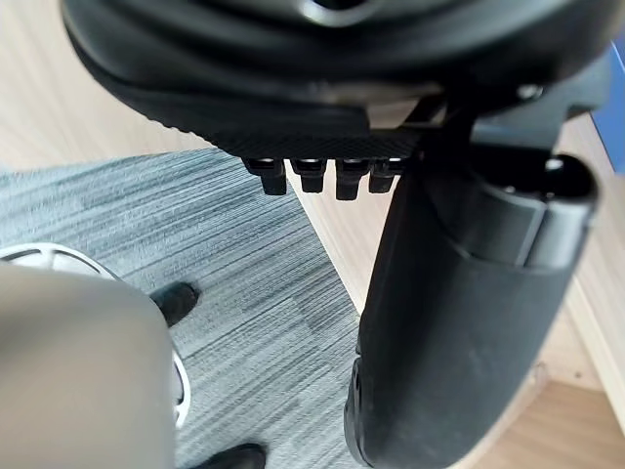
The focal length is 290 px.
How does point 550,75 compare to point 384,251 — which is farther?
point 384,251

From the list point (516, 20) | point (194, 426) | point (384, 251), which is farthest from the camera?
point (194, 426)

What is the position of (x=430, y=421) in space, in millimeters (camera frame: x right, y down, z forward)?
(22, 36, 60)

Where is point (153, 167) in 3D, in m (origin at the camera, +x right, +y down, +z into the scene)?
(-0.327, -0.154, 0.558)

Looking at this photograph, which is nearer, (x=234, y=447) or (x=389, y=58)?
(x=389, y=58)

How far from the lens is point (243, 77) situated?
0.043 meters

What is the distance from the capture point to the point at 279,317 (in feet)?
1.976

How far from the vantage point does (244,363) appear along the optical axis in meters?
0.569

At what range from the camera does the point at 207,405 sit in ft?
1.763

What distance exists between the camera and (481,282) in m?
0.045

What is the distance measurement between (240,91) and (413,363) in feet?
0.182

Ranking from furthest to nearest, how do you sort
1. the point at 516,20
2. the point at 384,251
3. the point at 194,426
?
the point at 194,426
the point at 384,251
the point at 516,20

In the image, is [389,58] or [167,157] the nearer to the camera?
[389,58]

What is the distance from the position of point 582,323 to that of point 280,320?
1.566ft

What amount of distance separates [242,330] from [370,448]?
0.545 metres

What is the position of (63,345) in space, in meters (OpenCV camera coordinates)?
(-0.127, 0.047, 0.141)

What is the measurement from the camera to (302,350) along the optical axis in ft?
1.999

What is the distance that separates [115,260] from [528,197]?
62.4 centimetres

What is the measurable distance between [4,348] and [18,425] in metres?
0.033

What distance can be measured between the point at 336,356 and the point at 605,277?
0.492 meters

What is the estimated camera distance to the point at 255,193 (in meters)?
0.618

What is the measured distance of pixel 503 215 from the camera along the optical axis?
41mm

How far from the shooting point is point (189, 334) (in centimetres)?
54.2
